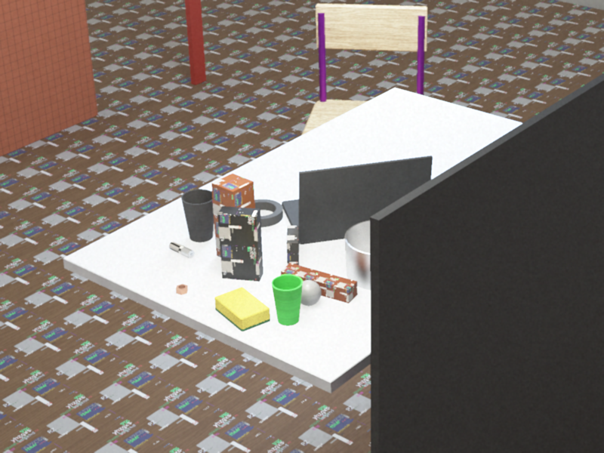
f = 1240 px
- Now find how far the point at (231, 419) is from the point at (254, 203). [m] Roughly is fine.
- About 1.2 meters
- Find the distance between the laptop seen at (351, 195) and the camera. [m] Roughly is fine.
- About 2.9 meters
- At what distance from the camera does the cup seen at (198, 214) appear? [m] Roughly is fine.
- About 3.0 meters
- Of the box seen at (241, 243) and the point at (231, 419), which sits deeper in the scene?
- The point at (231, 419)
- Does the point at (295, 134) appear deeper in the image than the sponge seen at (242, 309)?
- Yes
